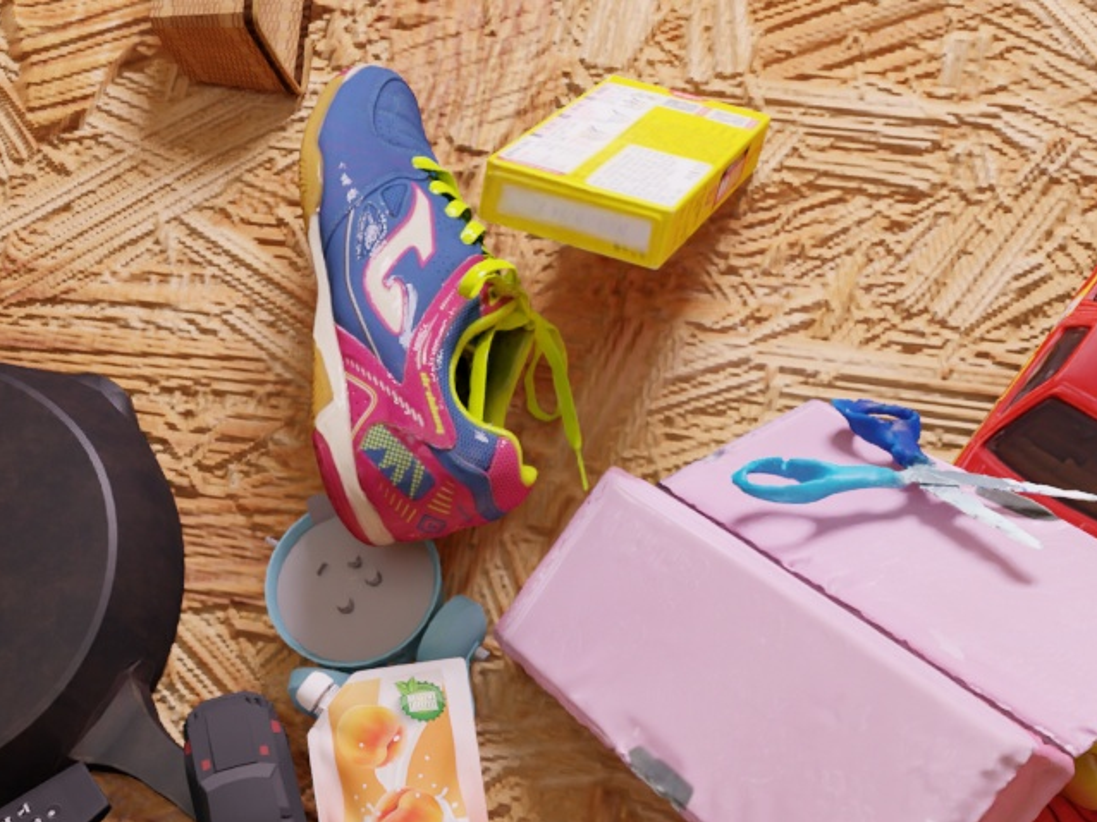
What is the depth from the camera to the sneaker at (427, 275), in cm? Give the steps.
Edges: (376, 66), (464, 529)
Real size parallel to the image plane ≈ 19.7 cm
Size in pixels = √((464 − 376)² + (529 − 66)²) = 471 px
Focal length ≈ 1580 px
Distance = focal length × real size ÷ size in pixels = 1580 × 19.7 ÷ 471 = 66.1 cm
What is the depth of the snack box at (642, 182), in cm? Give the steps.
Edges: (488, 157), (709, 218)
Real size parallel to the image plane ≈ 9.4 cm
Size in pixels = √((709 − 488)² + (218 − 157)²) = 229 px
Distance = focal length × real size ÷ size in pixels = 1580 × 9.4 ÷ 229 = 64.9 cm
